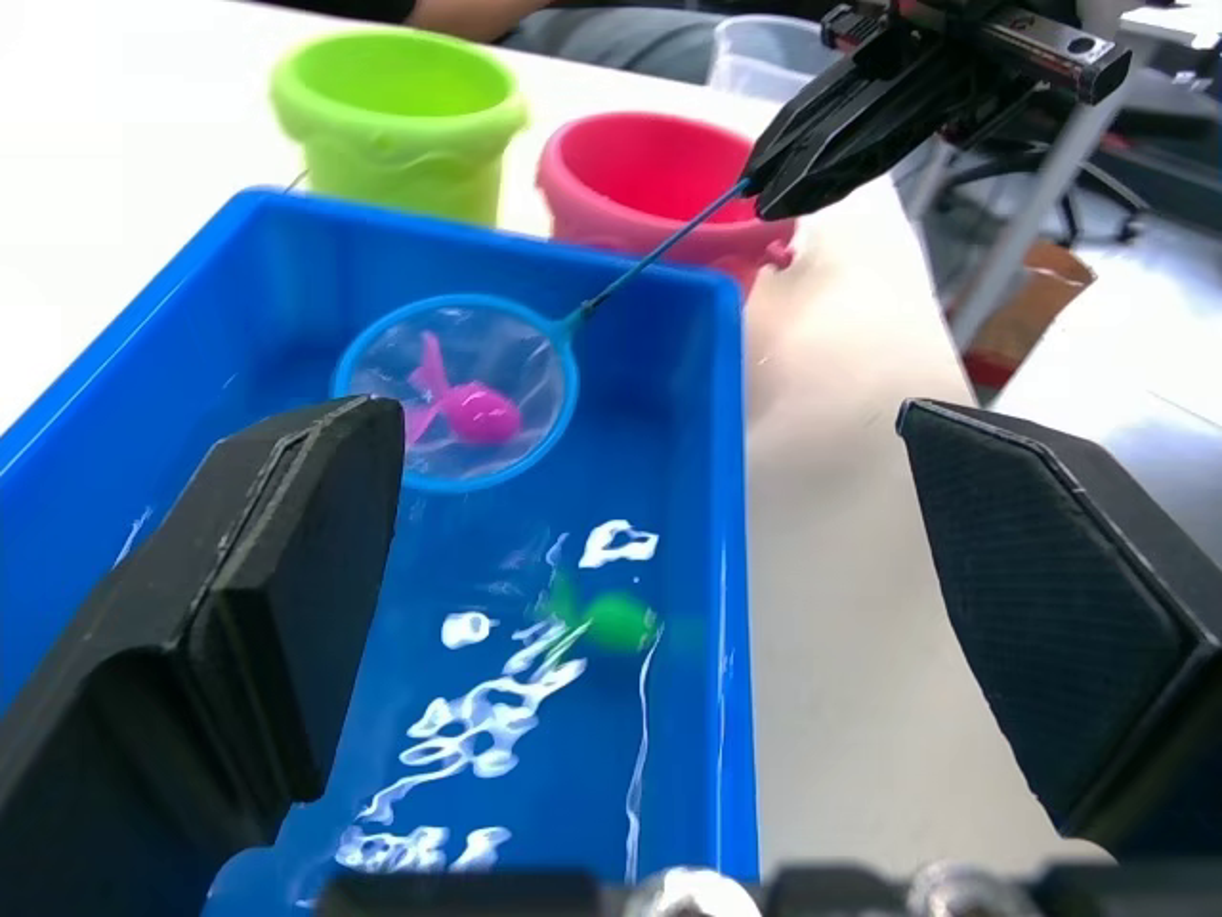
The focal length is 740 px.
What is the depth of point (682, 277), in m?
0.27
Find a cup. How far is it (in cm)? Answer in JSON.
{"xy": [396, 81], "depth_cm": 37.4}
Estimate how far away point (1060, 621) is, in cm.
6.8
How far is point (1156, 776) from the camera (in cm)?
6.1
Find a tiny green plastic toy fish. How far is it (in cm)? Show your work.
Position in the image: (617, 619)
Edge pixels: (550, 599), (655, 634)
Size in pixels = sqrt((655 - 550)**2 + (634 - 599)**2) = 111 px
Real size ~ 3.6 cm
Depth = focal length * real size / size in pixels = 740 * 3.6 / 111 = 24.0 cm
